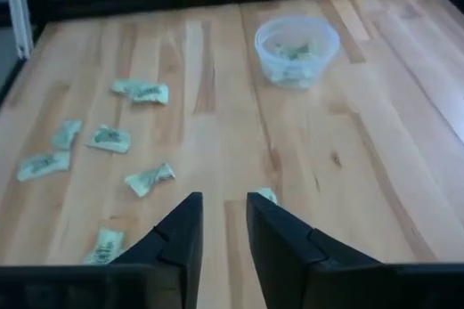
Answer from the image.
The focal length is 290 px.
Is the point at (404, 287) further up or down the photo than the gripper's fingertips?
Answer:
Down
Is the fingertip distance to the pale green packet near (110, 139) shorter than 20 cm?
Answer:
Nope
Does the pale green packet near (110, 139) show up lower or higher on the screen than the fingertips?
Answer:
Higher
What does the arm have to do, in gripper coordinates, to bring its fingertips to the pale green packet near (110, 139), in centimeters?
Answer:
12 cm to the left; 5 cm down; 25 cm forward
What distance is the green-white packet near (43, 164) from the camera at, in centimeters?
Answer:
35 cm
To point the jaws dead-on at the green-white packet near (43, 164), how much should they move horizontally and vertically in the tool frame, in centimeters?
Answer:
20 cm to the left; 7 cm down
